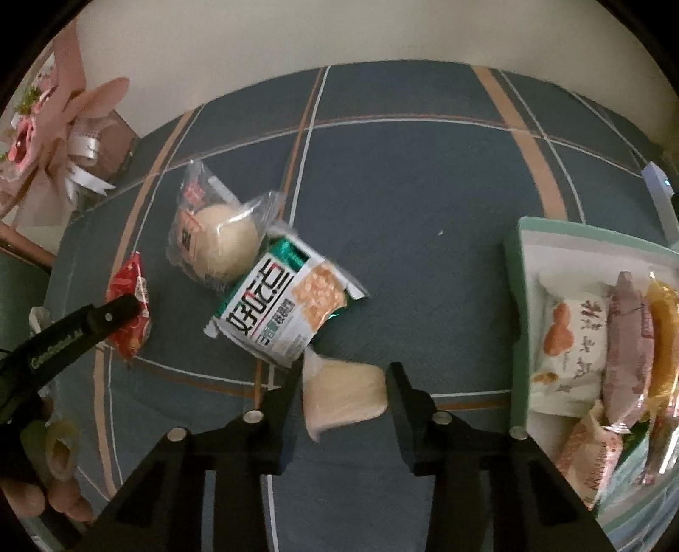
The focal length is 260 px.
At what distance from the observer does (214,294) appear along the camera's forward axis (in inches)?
6.91

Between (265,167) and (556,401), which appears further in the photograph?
(265,167)

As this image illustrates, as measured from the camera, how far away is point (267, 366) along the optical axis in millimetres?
154

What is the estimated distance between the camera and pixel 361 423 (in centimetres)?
13.4

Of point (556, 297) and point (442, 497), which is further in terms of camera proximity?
point (556, 297)

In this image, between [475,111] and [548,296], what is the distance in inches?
7.41

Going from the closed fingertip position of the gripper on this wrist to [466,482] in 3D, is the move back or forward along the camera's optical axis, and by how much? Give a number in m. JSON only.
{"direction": "back", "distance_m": 0.083}

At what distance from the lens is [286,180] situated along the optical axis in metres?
0.190

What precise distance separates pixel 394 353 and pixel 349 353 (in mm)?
25

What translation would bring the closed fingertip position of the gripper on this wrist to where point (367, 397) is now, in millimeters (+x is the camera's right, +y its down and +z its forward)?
(9, 6, -21)

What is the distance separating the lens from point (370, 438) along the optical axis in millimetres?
131

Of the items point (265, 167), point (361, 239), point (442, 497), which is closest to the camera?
point (442, 497)

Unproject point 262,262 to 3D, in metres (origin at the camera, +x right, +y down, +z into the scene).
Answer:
(-0.040, -0.018, 0.122)

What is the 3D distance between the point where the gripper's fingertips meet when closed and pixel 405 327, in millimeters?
42

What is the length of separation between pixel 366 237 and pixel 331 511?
6.89 inches

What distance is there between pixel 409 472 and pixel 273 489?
8.6 cm

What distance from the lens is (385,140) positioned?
18.3 centimetres

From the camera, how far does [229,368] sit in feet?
0.518

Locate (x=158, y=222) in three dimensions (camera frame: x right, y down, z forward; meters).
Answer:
(-0.194, -0.080, 0.215)

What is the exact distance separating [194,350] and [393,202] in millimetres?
176

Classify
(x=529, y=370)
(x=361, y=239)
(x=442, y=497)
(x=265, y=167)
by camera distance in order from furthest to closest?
(x=265, y=167), (x=361, y=239), (x=529, y=370), (x=442, y=497)

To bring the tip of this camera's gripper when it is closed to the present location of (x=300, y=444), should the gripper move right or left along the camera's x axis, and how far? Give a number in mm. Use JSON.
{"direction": "left", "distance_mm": 27}

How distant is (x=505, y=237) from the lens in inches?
5.70

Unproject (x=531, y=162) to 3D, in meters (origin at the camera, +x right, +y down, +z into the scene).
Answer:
(0.159, -0.115, 0.155)

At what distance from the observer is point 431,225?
15.7 centimetres

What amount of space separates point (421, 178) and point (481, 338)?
0.117m

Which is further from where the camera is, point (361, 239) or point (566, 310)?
point (361, 239)
